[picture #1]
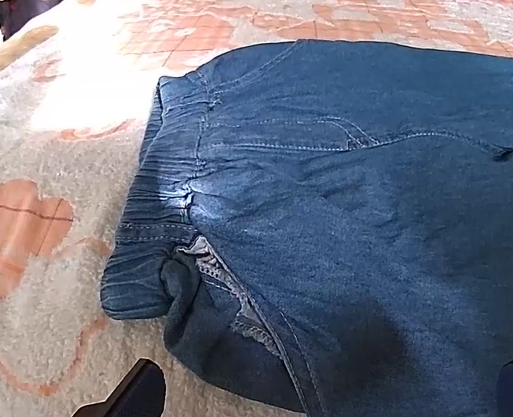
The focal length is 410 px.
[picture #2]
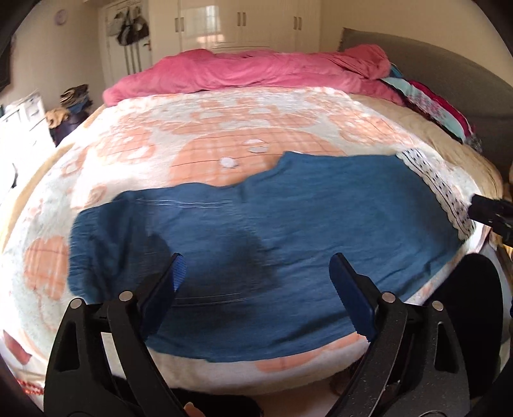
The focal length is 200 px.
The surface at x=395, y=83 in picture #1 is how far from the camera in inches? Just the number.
12.4
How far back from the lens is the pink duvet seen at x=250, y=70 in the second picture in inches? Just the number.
27.8
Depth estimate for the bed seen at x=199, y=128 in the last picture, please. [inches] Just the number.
15.6
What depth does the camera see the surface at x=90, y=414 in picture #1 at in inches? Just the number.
3.1
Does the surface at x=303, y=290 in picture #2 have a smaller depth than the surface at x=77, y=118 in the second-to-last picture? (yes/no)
Yes
